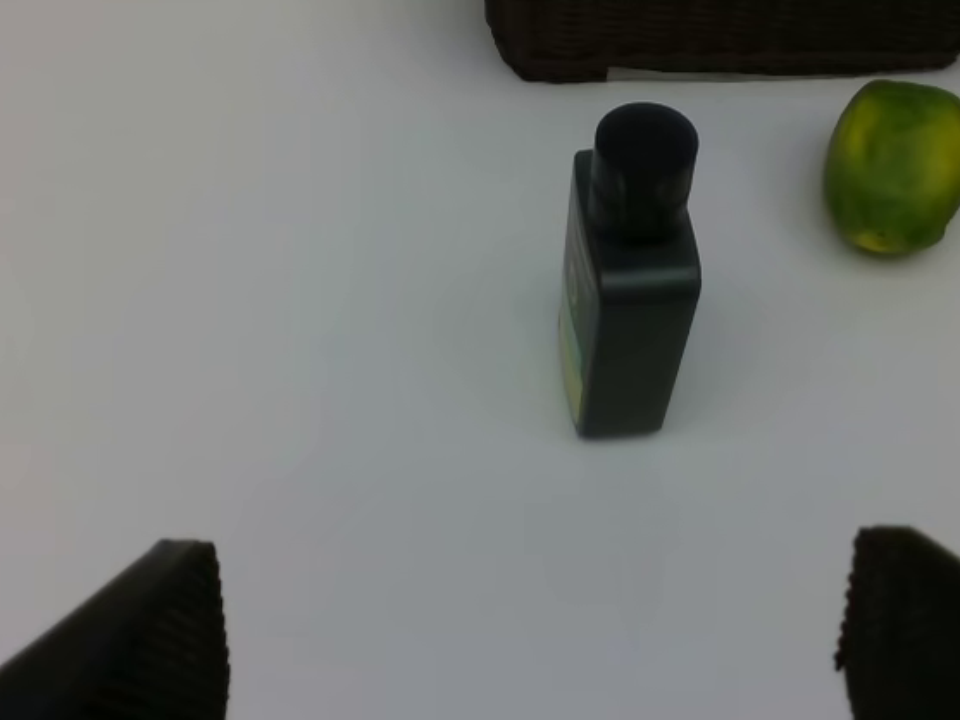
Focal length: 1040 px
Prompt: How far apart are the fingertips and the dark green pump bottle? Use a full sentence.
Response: Measured at the fingertips, my distance to the dark green pump bottle is 21.9 centimetres.

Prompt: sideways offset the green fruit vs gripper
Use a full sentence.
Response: Compared with the fingertips, the green fruit sits off to the side by 16.3 centimetres right.

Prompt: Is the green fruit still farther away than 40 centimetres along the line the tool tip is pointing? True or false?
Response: False

